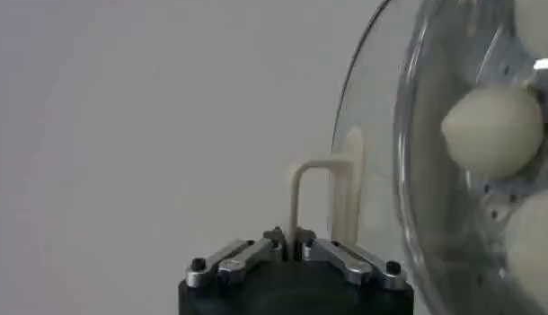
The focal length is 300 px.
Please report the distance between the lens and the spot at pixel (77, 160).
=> 49.9 cm
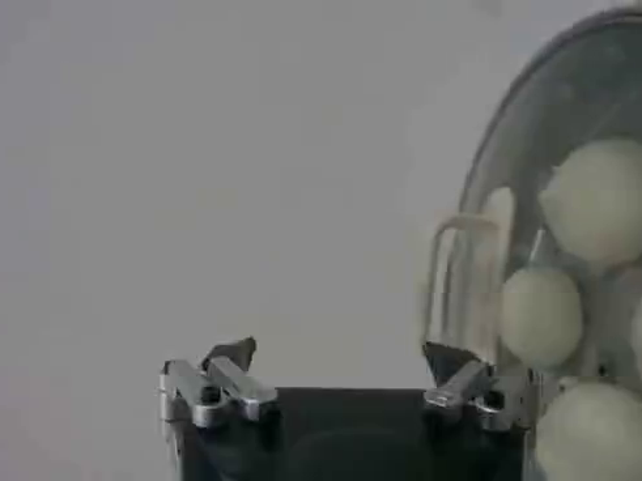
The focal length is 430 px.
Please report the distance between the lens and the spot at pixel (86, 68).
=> 54.1 cm
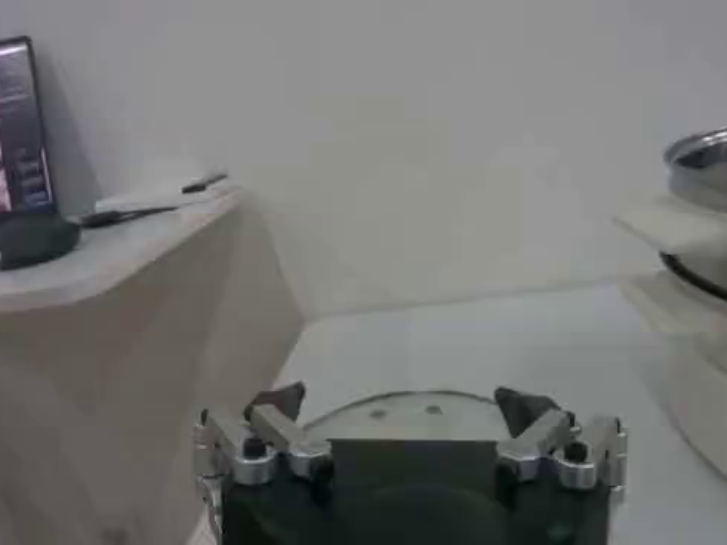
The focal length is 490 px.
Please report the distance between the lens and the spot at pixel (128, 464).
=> 90.6 cm
